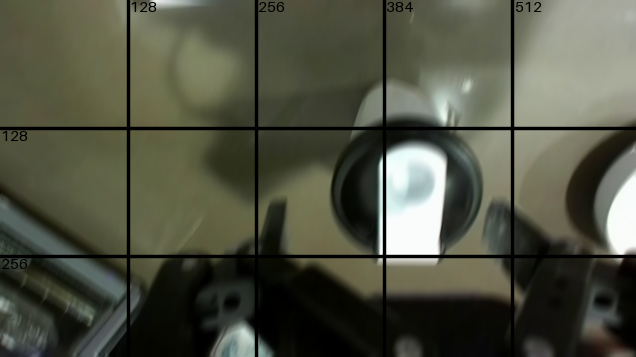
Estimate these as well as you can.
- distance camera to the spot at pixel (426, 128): 21 centimetres.
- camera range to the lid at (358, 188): 22 centimetres.
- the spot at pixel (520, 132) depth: 40 centimetres.
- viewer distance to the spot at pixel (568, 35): 35 centimetres.
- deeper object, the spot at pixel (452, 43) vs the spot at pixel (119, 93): The spot at pixel (119, 93).
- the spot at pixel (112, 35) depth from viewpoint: 41 centimetres.
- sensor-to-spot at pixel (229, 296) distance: 11 centimetres.
